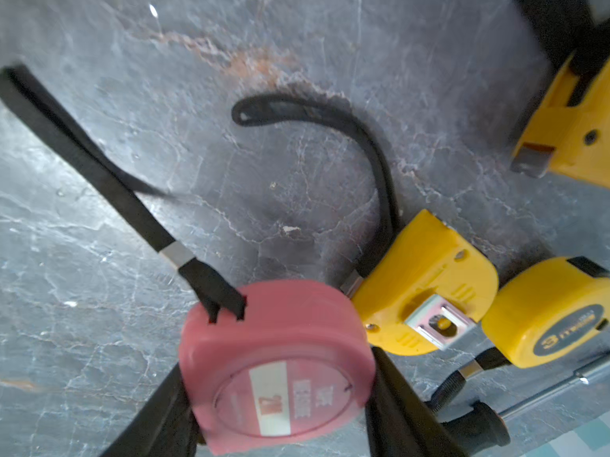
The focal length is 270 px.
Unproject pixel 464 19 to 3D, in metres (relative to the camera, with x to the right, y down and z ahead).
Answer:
(0.051, -0.063, 0.089)

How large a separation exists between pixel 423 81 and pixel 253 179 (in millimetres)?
68

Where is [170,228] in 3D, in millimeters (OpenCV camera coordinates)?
(-52, 0, 98)

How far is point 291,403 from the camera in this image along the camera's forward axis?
79 millimetres

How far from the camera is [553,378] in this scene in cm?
23.1

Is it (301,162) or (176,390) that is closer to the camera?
(176,390)

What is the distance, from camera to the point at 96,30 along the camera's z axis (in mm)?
67

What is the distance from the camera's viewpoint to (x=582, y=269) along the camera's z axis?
0.447 ft

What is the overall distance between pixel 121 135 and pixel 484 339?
8.73 inches

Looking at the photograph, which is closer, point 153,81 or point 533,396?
point 153,81

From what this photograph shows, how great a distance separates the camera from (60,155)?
3.02 inches

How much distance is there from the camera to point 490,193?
12.6 cm

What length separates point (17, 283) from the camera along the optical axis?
0.307ft

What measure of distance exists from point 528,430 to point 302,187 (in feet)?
1.09

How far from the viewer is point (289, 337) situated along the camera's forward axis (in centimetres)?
6.7

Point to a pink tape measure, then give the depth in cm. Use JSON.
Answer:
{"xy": [278, 361], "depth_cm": 6.9}

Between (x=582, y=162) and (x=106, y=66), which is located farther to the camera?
(x=582, y=162)

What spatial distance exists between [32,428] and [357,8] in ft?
0.77
